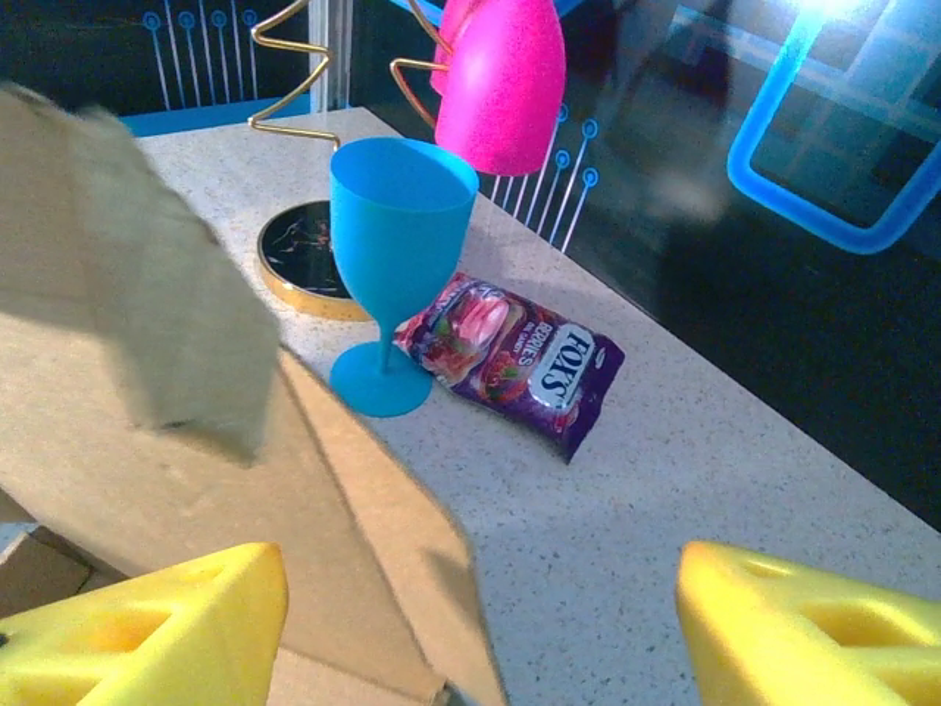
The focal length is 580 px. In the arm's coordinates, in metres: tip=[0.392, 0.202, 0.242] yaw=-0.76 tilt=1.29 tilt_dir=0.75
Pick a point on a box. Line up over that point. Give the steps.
Box: at (155, 489)
Where the gripper would land: (466, 607)
Gap right in the image ≈ -0.079 m
Gap up in the image ≈ 0.047 m
Image right, in the arm's axes = (cos(yaw), sin(yaw)) = (cos(-0.76), sin(-0.76)) = (0.725, -0.689)
Image up, in the arm's axes = (-sin(yaw), cos(yaw)) = (0.689, 0.725)
Move = gap right · image right + gap up · image up = -0.079 · (0.725, -0.689) + 0.047 · (0.689, 0.725) = (-0.025, 0.089) m
New position = tip + move = (0.392, 0.202) + (-0.025, 0.089) = (0.367, 0.291) m
Length of the move = √((-0.025)² + 0.089²) = 0.092 m
Lined up already (within 0.02 m)? 0.092 ≥ 0.02, so no
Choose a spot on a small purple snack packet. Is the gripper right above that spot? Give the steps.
Small purple snack packet: at (505, 352)
Where the gripper would land: (466, 607)
Gap right in the image ≈ 0.060 m
Gap up in the image ≈ 0.279 m
Image right, in the arm's axes = (cos(yaw), sin(yaw)) = (cos(-0.76), sin(-0.76)) = (0.725, -0.689)
Image up, in the arm's axes = (-sin(yaw), cos(yaw)) = (0.689, 0.725)
Move = gap right · image right + gap up · image up = 0.060 · (0.725, -0.689) + 0.279 · (0.689, 0.725) = (0.236, 0.161) m
New position = tip + move = (0.392, 0.202) + (0.236, 0.161) = (0.628, 0.363) m
Length of the move = √(0.236² + 0.161²) = 0.286 m
Lined up (within 0.02 m)? 0.286 ≥ 0.02, so no
